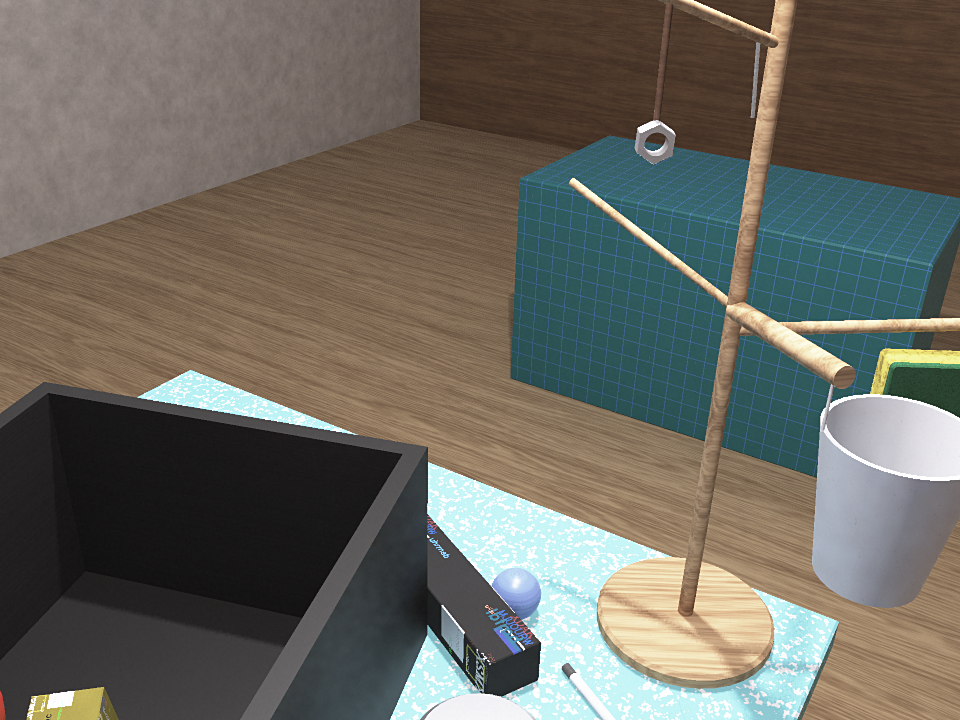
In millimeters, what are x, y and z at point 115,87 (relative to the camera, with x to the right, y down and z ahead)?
(-1213, -907, 3212)

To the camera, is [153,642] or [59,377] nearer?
[153,642]

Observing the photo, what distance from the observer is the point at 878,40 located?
11.409 ft

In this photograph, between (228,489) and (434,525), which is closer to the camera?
(228,489)

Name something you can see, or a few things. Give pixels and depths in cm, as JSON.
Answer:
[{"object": "box", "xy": [477, 622], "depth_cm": 69.5}, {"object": "ball", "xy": [518, 590], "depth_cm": 73.0}]

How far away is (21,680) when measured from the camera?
2.233ft

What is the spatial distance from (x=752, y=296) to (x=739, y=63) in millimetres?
2112

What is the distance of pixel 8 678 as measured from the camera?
0.682 metres

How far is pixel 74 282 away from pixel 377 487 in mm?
2510

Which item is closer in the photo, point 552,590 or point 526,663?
point 526,663

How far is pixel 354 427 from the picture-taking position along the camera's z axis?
220.4 cm

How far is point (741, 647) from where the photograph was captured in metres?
0.713

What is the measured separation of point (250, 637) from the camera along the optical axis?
723 millimetres

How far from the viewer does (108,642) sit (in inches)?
28.15

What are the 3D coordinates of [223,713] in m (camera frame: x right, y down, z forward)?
(-0.175, 0.242, 0.660)

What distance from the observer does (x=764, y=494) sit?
2015 mm

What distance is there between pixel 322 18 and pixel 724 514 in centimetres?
286.6

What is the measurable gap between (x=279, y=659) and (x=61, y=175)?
3.028m
